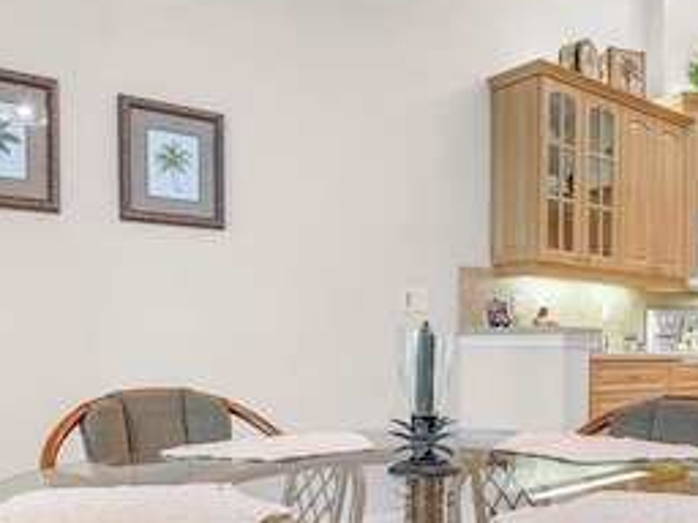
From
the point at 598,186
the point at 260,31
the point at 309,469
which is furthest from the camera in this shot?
the point at 598,186

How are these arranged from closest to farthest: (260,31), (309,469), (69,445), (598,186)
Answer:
(309,469)
(69,445)
(260,31)
(598,186)

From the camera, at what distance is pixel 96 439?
6.13 feet

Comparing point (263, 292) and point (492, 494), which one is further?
point (263, 292)

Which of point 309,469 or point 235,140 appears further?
point 235,140

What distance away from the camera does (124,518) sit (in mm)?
1111

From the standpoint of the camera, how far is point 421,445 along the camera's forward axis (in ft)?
4.97

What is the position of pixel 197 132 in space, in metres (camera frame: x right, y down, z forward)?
(-0.57, -0.48, 3.18)

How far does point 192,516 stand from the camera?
1.12 m

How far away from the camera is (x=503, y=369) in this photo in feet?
11.8

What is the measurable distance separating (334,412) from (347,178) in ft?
3.41

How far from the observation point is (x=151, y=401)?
202cm

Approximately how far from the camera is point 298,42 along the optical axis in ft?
11.4

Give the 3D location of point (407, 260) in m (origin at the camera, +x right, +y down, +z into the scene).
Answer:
(0.29, 0.01, 3.68)

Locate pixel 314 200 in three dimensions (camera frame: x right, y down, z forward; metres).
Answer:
(-0.13, -0.25, 3.45)

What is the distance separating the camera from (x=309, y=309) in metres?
3.37

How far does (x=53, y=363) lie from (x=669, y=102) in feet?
11.9

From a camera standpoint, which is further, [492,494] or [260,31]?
[260,31]

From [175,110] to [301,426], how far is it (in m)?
1.36

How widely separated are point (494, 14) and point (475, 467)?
3107 millimetres

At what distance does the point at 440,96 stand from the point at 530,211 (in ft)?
2.31

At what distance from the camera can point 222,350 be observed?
3167mm

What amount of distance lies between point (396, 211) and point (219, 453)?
2.13m
